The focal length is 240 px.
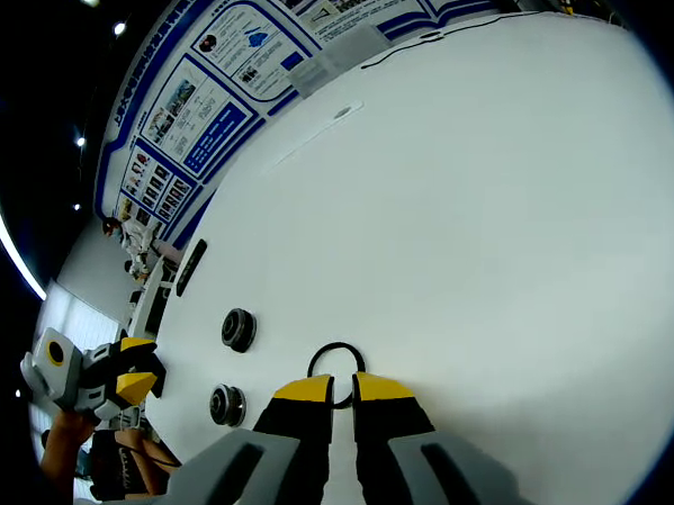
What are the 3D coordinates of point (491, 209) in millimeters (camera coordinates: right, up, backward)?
(98, 28, -127)

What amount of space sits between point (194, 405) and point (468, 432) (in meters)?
0.32

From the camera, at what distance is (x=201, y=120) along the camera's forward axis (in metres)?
1.87

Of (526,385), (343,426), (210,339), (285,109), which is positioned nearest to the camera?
(526,385)

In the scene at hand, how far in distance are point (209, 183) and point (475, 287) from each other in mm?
3032

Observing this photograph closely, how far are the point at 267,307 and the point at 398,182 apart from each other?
0.17 meters

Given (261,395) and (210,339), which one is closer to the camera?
(261,395)

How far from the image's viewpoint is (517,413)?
6.4 centimetres

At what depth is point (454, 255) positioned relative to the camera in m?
0.13

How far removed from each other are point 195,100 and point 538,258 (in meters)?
2.65

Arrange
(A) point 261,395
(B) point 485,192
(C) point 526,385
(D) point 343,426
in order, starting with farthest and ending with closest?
(A) point 261,395, (B) point 485,192, (D) point 343,426, (C) point 526,385

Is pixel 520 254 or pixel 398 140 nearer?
pixel 520 254

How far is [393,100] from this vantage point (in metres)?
0.31

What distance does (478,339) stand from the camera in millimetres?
97

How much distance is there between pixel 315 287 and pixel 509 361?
0.15m

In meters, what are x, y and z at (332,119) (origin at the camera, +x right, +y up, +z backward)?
(-0.010, 0.267, -0.427)

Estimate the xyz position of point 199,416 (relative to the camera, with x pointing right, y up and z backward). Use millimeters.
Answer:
(-174, -202, -208)

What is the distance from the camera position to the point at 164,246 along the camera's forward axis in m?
1.86

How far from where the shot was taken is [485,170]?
0.14 m

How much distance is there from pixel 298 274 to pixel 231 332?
0.09m

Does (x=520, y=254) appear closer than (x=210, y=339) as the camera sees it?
Yes

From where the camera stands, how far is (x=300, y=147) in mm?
442

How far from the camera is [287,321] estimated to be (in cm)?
19.6
